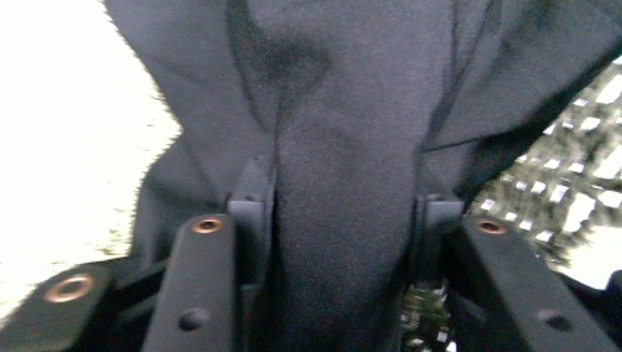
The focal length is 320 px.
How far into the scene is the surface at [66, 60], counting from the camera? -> About 15.0 cm.
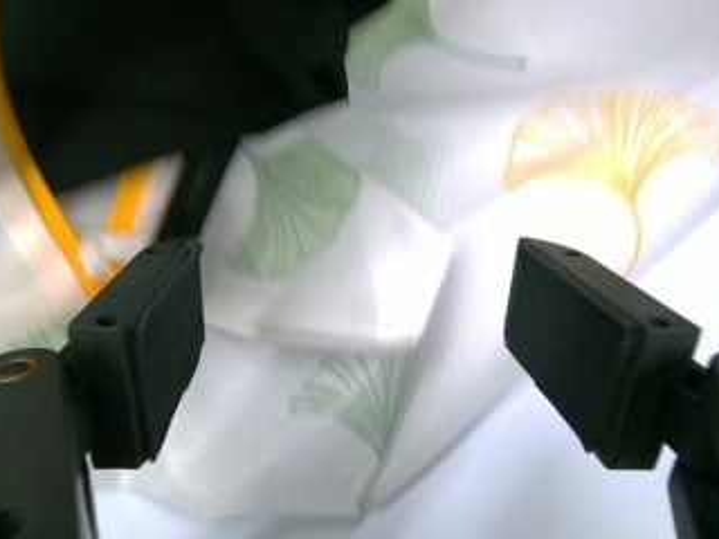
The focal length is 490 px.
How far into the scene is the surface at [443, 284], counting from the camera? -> About 14.1 cm.
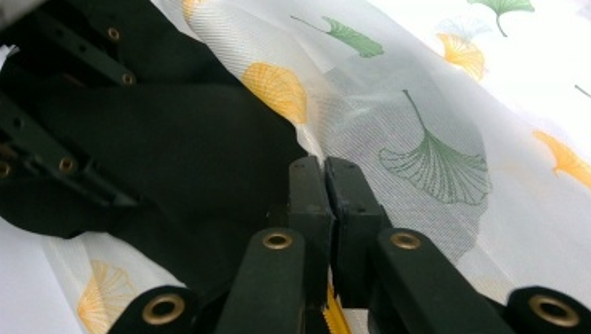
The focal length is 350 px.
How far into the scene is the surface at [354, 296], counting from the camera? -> About 8.2 cm.
